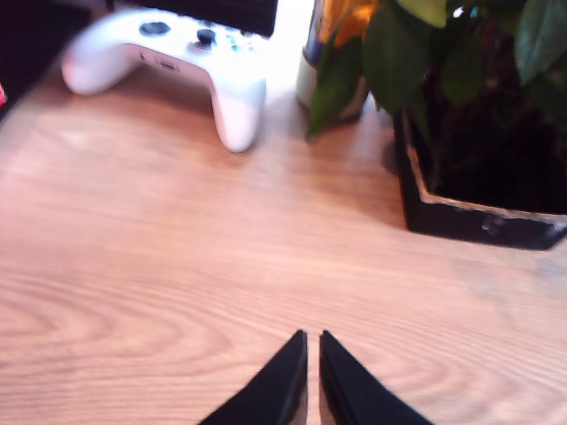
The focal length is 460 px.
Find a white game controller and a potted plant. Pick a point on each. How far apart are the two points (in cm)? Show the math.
White game controller: at (176, 60), depth ≈ 34.7 cm
Potted plant: at (483, 153), depth ≈ 38.2 cm
Difference in the image plane ≈ 25.0 cm
Depth difference = 38.2 - 34.7 = 3.5 cm
Distance = sqrt(difference in the image plane^2 + depth difference^2) = sqrt(25.0^2 + 3.5^2) = 25.2 cm
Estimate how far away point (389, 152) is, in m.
0.398
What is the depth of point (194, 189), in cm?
33.7
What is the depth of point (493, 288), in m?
0.328
